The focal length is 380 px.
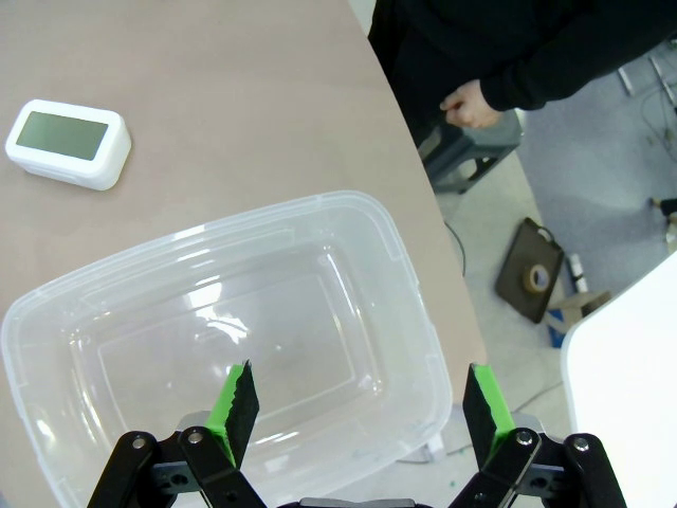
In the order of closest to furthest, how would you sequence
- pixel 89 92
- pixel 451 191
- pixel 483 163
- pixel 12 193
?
pixel 12 193, pixel 89 92, pixel 483 163, pixel 451 191

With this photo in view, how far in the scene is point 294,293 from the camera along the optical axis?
365mm

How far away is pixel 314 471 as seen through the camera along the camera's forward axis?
257 millimetres

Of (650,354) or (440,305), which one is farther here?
(650,354)

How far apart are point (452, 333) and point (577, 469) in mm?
334

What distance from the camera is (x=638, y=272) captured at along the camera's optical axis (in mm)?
1763

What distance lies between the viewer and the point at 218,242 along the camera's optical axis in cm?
27.2

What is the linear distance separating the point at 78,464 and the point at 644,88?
3.733 m

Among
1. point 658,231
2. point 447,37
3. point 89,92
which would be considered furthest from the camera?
point 658,231

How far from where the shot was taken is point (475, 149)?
1.036 meters

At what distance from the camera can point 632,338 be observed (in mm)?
494

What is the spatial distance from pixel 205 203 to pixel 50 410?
0.819 feet

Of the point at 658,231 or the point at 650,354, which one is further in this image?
the point at 658,231

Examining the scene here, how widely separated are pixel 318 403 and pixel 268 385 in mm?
52

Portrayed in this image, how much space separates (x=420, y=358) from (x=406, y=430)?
0.198 feet

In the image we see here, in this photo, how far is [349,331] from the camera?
372 millimetres

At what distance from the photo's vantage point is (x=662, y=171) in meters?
2.025

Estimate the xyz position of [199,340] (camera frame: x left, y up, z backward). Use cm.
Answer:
(13.0, -7.3, -33.7)

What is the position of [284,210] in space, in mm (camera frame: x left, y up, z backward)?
(39, 37, -271)

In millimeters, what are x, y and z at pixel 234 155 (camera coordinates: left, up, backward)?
(107, 110, -373)

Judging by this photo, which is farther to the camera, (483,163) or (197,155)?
(483,163)

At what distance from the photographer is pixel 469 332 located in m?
0.403

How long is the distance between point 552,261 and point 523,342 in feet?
1.254
